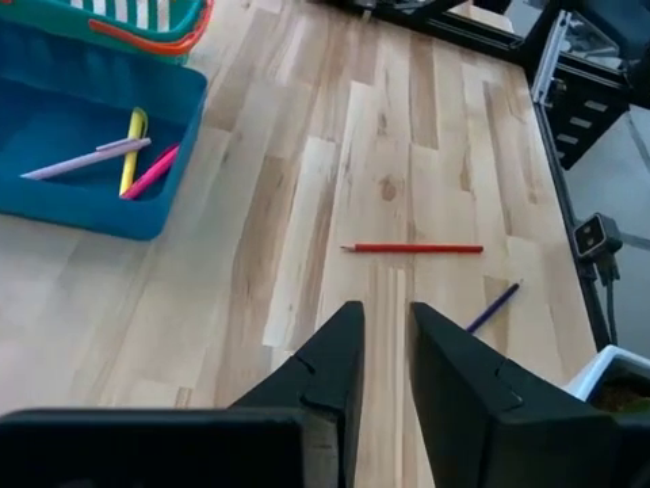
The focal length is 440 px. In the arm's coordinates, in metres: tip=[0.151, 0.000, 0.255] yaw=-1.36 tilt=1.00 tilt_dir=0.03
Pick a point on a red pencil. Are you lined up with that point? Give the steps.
Red pencil: at (363, 248)
Where the gripper would land if lowered vertically: (268, 483)
Offset right in the image ≈ 0.077 m
Offset up in the image ≈ 0.228 m
Image right, in the arm's axes = (cos(yaw), sin(yaw)) = (cos(-1.36), sin(-1.36)) = (0.209, -0.978)
Image up, in the arm's axes = (-sin(yaw), cos(yaw)) = (0.978, 0.209)
Move = offset right * image right + offset up * image up = 0.077 * (0.209, -0.978) + 0.228 * (0.978, 0.209) = (0.239, -0.028) m
Goal = tip + move = (0.151, 0.000) + (0.239, -0.028) = (0.390, -0.028) m
Distance to move = sqrt(0.239^2 + (-0.028)^2) = 0.241 m
Lined up (within 0.02 m)? 0.241 >= 0.02, so no
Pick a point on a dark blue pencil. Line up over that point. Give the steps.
Dark blue pencil: at (501, 300)
Where the gripper would land if lowered vertically: (268, 483)
Offset right in the image ≈ 0.237 m
Offset up in the image ≈ 0.190 m
Image right, in the arm's axes = (cos(yaw), sin(yaw)) = (cos(-1.36), sin(-1.36)) = (0.209, -0.978)
Image up, in the arm's axes = (-sin(yaw), cos(yaw)) = (0.978, 0.209)
Move = offset right * image right + offset up * image up = 0.237 * (0.209, -0.978) + 0.190 * (0.978, 0.209) = (0.235, -0.192) m
Goal = tip + move = (0.151, 0.000) + (0.235, -0.192) = (0.386, -0.192) m
Distance to move = sqrt(0.235^2 + (-0.192)^2) = 0.303 m
Lined up before moving (within 0.02 m)? 0.303 >= 0.02, so no
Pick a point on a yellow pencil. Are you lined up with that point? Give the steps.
Yellow pencil: at (137, 130)
Where the gripper would land if lowered vertically: (268, 483)
Offset right in the image ≈ -0.174 m
Offset up in the image ≈ 0.320 m
Image right, in the arm's axes = (cos(yaw), sin(yaw)) = (cos(-1.36), sin(-1.36)) = (0.209, -0.978)
Image up, in the arm's axes = (-sin(yaw), cos(yaw)) = (0.978, 0.209)
Move = offset right * image right + offset up * image up = -0.174 * (0.209, -0.978) + 0.320 * (0.978, 0.209) = (0.277, 0.237) m
Goal = tip + move = (0.151, 0.000) + (0.277, 0.237) = (0.428, 0.237) m
Distance to move = sqrt(0.277^2 + 0.237^2) = 0.365 m
Lined up (within 0.02 m)? 0.365 >= 0.02, so no
